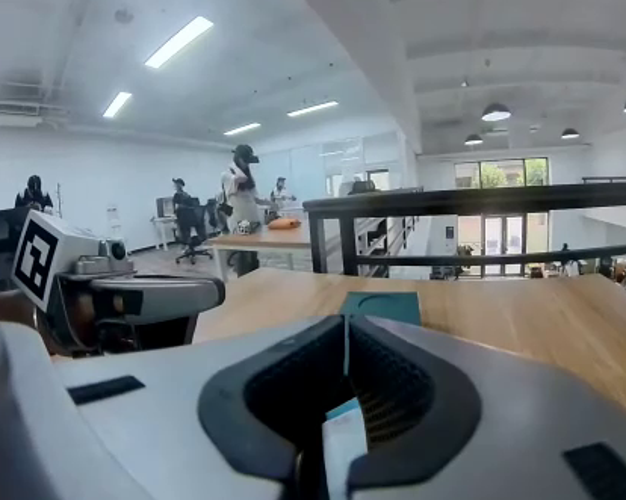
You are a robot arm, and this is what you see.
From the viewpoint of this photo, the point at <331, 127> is 560.9 cm away.
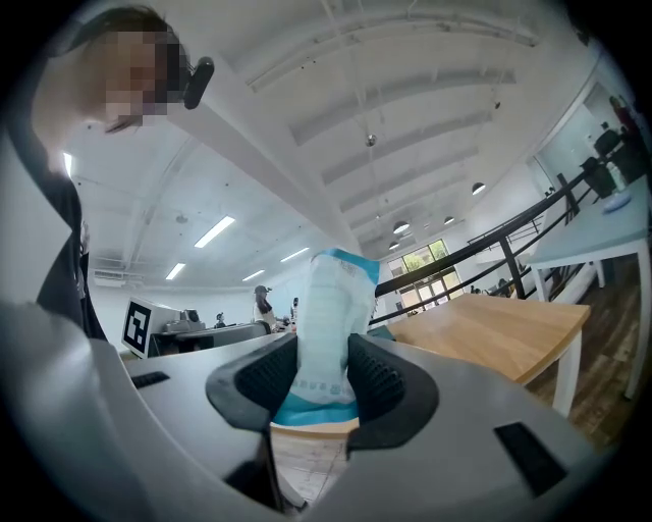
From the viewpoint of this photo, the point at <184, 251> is 399.7 cm away.
